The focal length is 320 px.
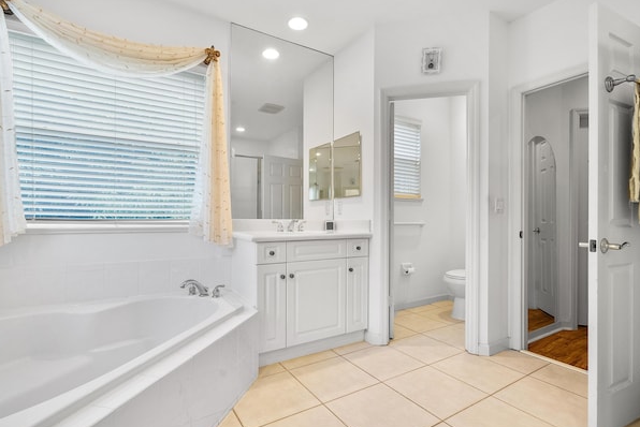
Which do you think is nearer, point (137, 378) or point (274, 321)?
point (137, 378)

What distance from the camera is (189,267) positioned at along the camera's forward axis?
237cm

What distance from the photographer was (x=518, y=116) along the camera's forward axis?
2.43 meters

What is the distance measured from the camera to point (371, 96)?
2596 mm

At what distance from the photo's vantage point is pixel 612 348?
150 cm

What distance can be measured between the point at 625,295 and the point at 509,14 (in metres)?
2.08

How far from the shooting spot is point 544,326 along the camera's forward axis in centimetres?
287

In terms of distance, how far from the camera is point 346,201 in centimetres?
290

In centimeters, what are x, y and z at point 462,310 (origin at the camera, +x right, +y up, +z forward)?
(138, -94, 314)

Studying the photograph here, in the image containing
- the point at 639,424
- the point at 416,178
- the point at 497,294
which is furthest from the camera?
the point at 416,178

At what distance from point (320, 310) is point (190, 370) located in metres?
1.14

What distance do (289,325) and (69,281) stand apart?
1.40 metres

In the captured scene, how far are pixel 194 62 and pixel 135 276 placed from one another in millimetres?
1567

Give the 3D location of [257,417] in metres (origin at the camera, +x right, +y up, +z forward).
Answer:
(-0.31, -1.02, 1.61)

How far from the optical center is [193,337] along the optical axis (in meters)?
1.52

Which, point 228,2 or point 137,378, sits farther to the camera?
point 228,2

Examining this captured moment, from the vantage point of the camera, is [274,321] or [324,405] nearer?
[324,405]

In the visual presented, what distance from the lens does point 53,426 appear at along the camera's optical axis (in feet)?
2.92

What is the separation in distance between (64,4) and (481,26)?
9.33 feet

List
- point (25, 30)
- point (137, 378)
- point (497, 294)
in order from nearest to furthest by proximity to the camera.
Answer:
point (137, 378), point (25, 30), point (497, 294)

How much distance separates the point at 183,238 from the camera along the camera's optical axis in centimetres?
235

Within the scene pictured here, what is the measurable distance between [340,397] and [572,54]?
2.65 m

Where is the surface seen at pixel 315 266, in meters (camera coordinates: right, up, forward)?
(-0.04, -0.38, 2.32)
